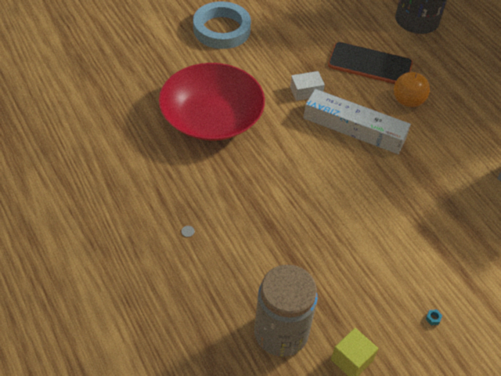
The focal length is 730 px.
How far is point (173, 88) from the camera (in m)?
1.253
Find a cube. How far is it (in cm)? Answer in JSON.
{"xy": [354, 353], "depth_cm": 95.2}
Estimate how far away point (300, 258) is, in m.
1.086
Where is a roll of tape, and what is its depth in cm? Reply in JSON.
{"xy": [221, 37], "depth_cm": 134.4}
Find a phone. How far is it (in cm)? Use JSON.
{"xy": [369, 63], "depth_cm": 134.4}
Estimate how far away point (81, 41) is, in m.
1.356
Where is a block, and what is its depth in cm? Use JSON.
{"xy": [306, 84], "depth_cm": 127.2}
